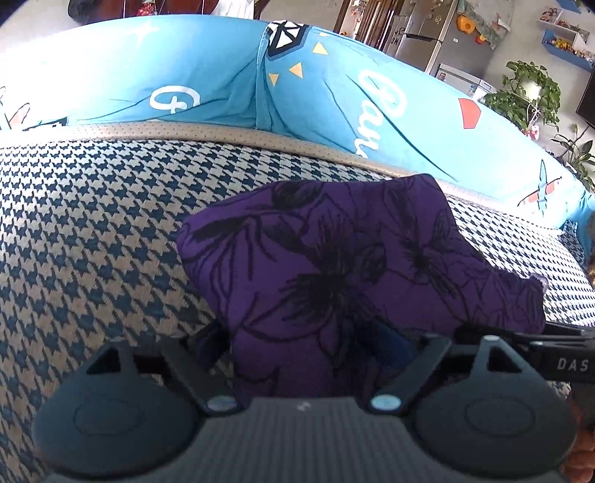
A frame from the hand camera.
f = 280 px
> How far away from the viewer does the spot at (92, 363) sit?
2.6 inches or so.
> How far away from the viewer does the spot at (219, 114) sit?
12.8 inches or so.
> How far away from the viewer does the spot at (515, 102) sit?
45.8 inches or so.
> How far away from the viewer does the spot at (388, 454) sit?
1.7 inches or so.
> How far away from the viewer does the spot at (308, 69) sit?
12.4 inches or so.
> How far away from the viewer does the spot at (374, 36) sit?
122.4 inches or so.
